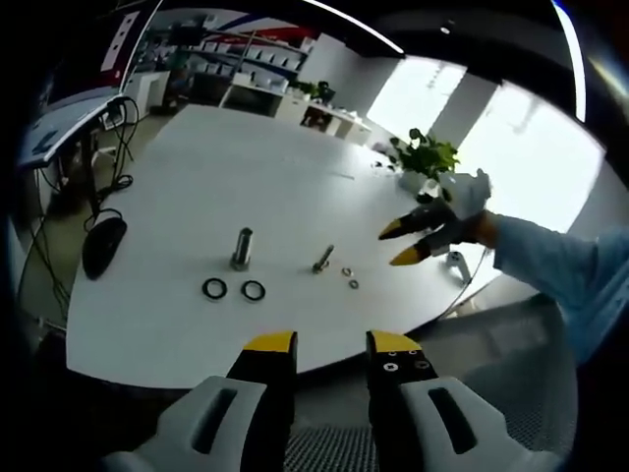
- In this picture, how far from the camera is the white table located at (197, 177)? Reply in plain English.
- I'd estimate 0.396m.
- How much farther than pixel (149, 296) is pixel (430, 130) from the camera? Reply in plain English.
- About 2.734m further away.
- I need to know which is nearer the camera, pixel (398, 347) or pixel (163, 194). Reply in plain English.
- Pixel (398, 347) is the nearer one.
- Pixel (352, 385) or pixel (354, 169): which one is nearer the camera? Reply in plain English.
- Pretty sure it's pixel (352, 385).
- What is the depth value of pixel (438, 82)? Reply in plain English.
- That's 2.598m.
